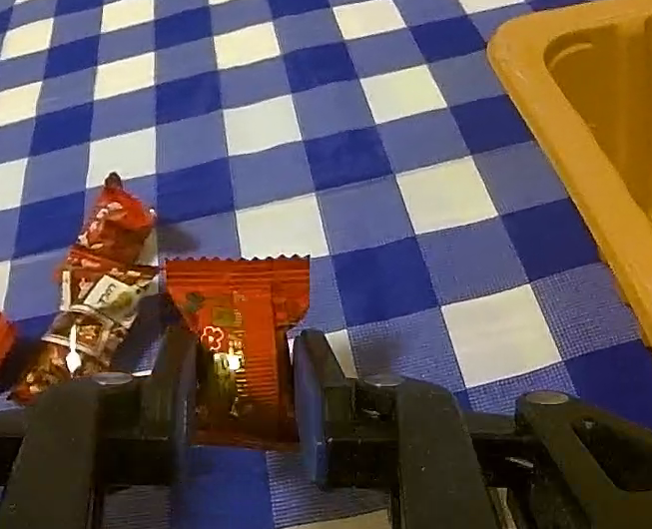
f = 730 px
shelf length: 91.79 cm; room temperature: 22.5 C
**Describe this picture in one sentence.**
A black two-fingered gripper is positioned around a red wrapped packet on a blue and white checked tablecloth, with more wrapped packets to the left and a yellow-orange container at the upper right.

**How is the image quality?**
The scene is evenly lit and clear enough to make out, though slightly soft.

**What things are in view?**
Gripper, red and brown wrapped packets, checked tablecloth, yellow-orange container

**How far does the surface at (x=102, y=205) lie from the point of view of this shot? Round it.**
Around 23 cm

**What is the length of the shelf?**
91.79 cm

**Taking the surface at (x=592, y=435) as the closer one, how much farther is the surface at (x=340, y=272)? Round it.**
Around 14 cm

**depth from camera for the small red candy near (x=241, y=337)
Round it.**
Around 15 cm

